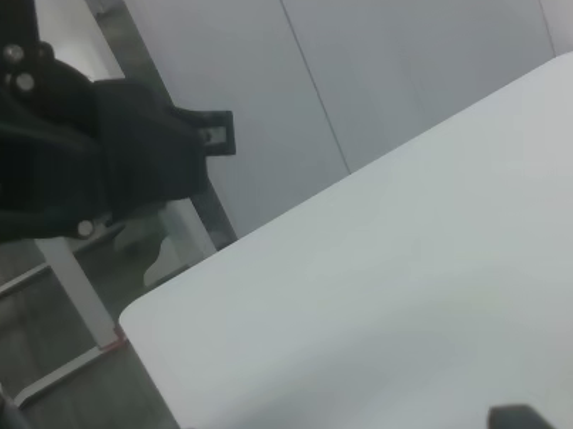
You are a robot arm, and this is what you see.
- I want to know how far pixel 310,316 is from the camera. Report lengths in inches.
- 25.5in.
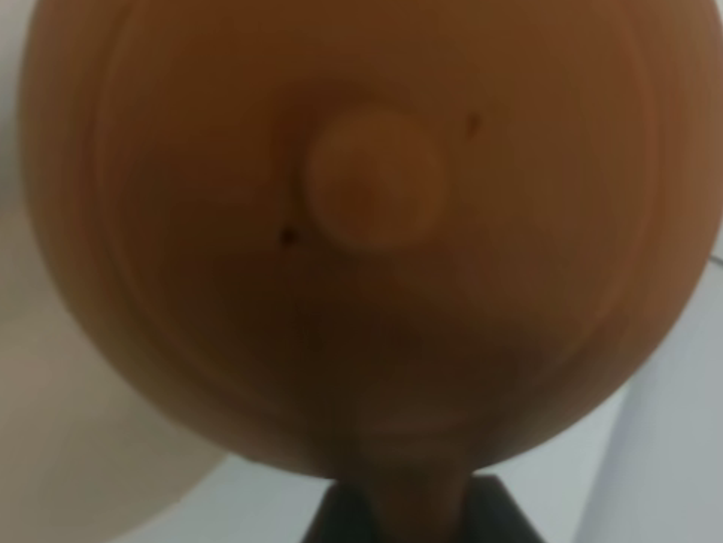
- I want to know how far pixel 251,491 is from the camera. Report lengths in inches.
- 11.1in.
